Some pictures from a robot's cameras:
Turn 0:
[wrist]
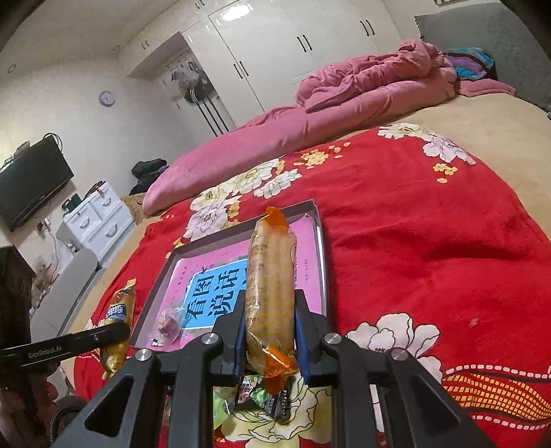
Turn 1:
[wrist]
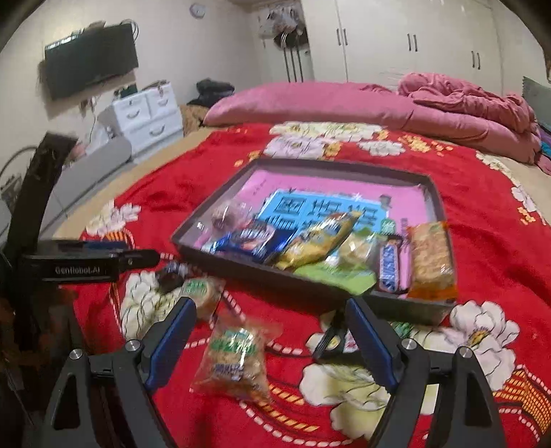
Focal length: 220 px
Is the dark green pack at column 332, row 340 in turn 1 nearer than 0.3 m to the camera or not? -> yes
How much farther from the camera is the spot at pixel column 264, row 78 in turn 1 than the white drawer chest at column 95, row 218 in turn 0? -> 1.73 m
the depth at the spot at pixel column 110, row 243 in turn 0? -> 1.31 m
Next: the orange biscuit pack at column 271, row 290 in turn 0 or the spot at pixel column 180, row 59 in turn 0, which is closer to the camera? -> the orange biscuit pack at column 271, row 290 in turn 0
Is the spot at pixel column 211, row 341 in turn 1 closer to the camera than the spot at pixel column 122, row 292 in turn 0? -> yes
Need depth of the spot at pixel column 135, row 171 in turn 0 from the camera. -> 2.04 m
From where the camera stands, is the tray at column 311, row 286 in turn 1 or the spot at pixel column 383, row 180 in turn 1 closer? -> the tray at column 311, row 286 in turn 1
